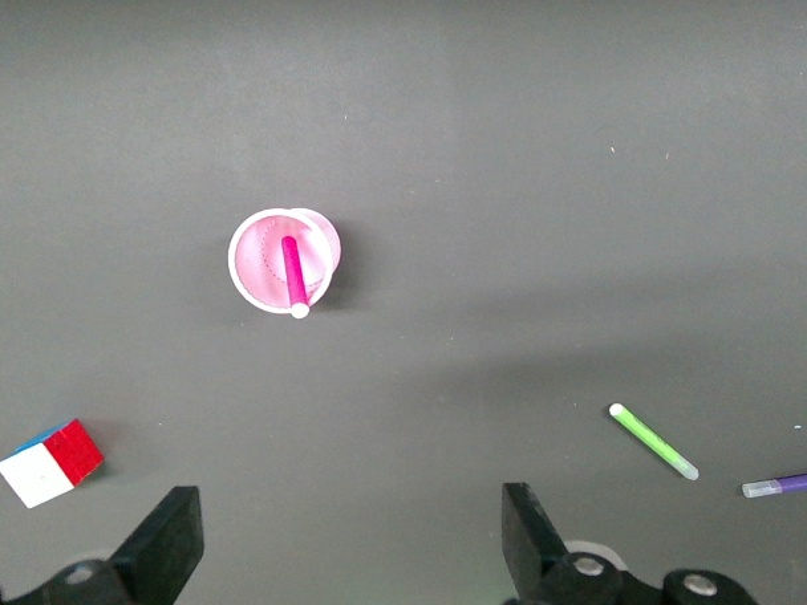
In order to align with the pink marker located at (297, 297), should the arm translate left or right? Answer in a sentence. The lateral correction needed for the pink marker located at (297, 297) is to the left.
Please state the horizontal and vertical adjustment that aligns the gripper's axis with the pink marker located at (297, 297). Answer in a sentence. In the gripper frame, pointing the fingers straight at the pink marker located at (297, 297) calls for a shift of 6.5 cm left and 6.0 cm up.
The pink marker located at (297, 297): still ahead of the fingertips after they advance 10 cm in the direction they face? yes
